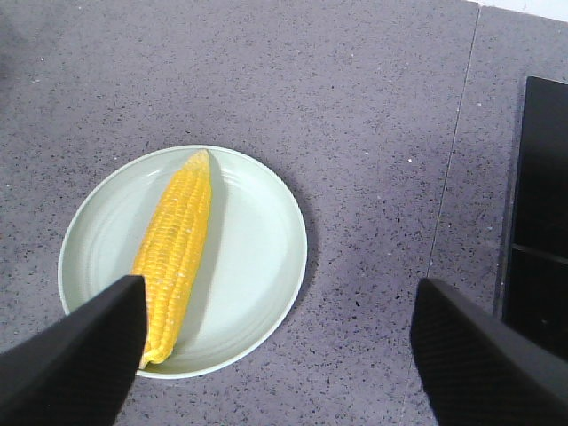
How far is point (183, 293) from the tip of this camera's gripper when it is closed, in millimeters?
218

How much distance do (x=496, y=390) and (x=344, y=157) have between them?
353mm

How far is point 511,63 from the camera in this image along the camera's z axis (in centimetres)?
48.4

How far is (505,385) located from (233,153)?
33.6 cm

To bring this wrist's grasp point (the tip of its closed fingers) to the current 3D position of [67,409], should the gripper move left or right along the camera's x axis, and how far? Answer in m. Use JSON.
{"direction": "left", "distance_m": 0.038}

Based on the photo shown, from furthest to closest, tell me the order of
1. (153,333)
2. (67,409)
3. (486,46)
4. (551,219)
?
(486,46) → (551,219) → (153,333) → (67,409)

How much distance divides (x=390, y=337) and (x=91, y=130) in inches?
13.51

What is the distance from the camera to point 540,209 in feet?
1.29

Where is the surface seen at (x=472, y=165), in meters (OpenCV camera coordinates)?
(0.180, -0.032, 0.421)

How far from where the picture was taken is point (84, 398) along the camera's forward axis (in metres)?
0.09

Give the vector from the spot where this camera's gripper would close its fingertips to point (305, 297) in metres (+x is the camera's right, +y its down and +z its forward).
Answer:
(0.018, 0.051, 0.239)

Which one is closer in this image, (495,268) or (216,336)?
(216,336)

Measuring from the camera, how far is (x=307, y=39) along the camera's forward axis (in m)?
0.50

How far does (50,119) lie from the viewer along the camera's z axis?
451 mm

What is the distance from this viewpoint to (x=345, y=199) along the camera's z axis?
0.40 m

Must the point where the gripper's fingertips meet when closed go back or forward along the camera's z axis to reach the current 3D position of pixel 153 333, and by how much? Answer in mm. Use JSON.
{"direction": "forward", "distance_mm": 178}

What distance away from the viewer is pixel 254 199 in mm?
393

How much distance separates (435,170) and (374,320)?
0.16 m

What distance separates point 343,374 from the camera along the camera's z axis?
0.33m

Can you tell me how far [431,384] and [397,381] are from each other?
24.2cm

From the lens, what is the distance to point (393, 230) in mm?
388

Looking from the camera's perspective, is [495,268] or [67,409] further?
[495,268]

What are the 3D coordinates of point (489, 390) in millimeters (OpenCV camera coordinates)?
(39, 36, 84)

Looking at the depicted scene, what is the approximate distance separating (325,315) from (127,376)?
26.0 centimetres

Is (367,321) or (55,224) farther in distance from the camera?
(55,224)

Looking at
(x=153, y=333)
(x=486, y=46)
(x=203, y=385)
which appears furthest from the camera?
(x=486, y=46)

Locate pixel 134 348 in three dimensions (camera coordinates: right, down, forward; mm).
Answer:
(-37, 37, 109)
